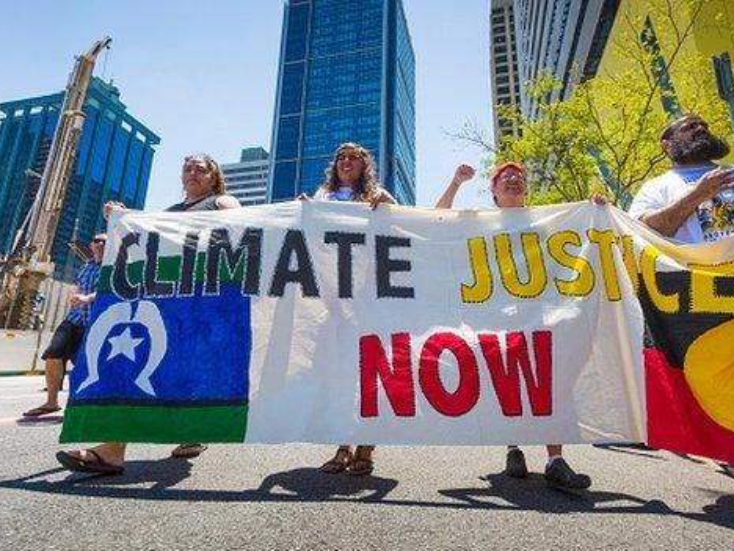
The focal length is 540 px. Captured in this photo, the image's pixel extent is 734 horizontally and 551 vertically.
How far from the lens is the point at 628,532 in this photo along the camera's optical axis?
1.95m

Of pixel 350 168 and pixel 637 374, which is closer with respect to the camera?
pixel 637 374

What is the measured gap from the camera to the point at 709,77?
11995mm

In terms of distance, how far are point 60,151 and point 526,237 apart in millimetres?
30332

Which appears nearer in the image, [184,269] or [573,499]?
[573,499]

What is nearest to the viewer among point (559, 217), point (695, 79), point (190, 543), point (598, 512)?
point (190, 543)

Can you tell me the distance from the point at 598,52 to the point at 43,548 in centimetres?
2751

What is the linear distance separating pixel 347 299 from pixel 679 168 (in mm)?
2101

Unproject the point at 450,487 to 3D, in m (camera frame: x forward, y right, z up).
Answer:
(2.67, 0.42, -1.06)

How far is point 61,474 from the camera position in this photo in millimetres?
2702

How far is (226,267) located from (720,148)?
9.80 feet

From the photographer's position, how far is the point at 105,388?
2.93 meters

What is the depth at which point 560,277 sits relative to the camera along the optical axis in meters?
3.13

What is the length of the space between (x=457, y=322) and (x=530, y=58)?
53.2 metres

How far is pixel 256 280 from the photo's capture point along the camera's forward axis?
3.17 meters

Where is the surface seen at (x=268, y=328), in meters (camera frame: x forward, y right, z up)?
(3.05, -0.55, -0.30)

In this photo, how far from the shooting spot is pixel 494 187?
12.5ft

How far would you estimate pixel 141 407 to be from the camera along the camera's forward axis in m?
2.86

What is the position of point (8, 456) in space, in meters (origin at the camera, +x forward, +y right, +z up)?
(3.13, -2.02, -1.02)

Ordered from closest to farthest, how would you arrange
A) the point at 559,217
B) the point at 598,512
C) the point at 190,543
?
1. the point at 190,543
2. the point at 598,512
3. the point at 559,217

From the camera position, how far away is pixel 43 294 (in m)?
23.3

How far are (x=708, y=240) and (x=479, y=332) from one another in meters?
1.40

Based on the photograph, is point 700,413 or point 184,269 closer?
point 700,413
